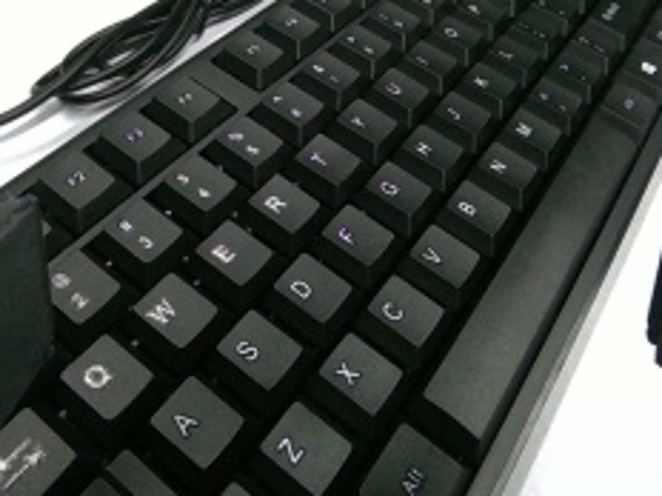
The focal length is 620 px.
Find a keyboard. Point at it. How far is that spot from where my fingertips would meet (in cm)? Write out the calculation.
Where the fingertips would meet: at (350, 214), depth ≈ 11.2 cm
Keyboard: at (338, 215), depth ≈ 15.1 cm
Forward = object depth - fingertip depth = 15.1 - 11.2 = 3.9 cm
Right of the fingertips ≈ 0.1 cm
Down from the fingertips ≈ 0.2 cm
Total distance = sqrt(forward^2 + right^2 + down^2) = sqrt(3.9^2 + 0.1^2 + 0.2^2) = 3.9 cm
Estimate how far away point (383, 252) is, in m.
0.147
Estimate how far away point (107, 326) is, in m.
0.130
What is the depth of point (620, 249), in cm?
18.0
